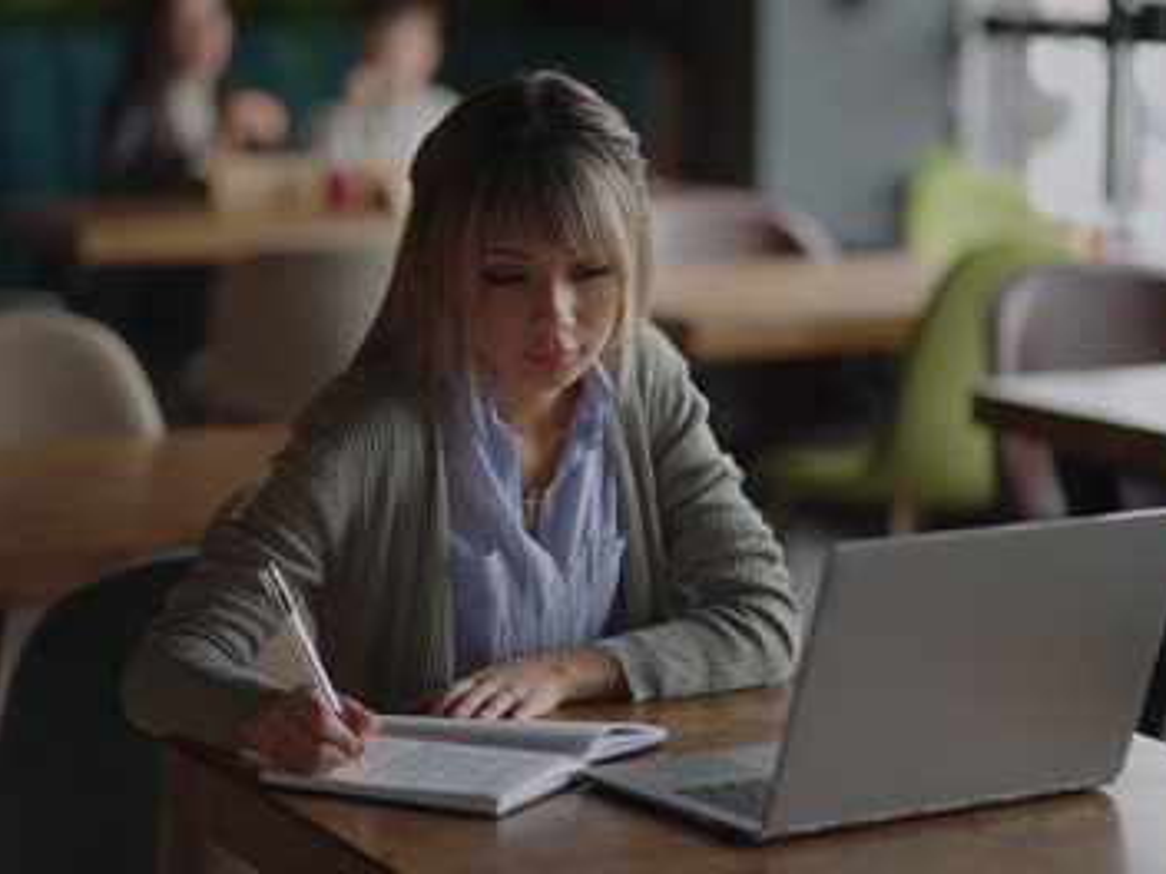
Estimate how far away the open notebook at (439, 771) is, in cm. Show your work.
Opposite edges: (262, 778), (666, 733)
Physical size ≈ 28.8 cm
Size in pixels = √((666 - 262)² + (778 - 733)²) = 406 px
Focal length ≈ 2820 px
Distance from the camera = focal length · physical size / size in pixels = 2820 · 28.8 / 406 = 200.0 cm
